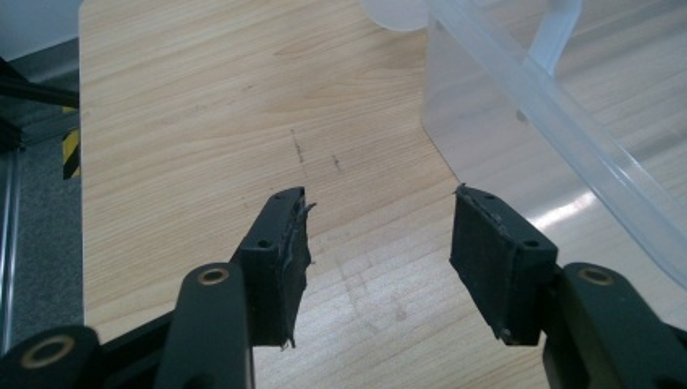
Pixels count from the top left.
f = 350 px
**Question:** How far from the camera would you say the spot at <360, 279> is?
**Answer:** Looks like 0.193 metres.

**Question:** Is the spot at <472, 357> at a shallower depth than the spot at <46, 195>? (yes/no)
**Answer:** Yes.

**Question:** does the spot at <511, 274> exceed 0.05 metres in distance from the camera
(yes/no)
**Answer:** Yes.

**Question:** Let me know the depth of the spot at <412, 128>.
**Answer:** It's roughly 0.235 metres from the lens.

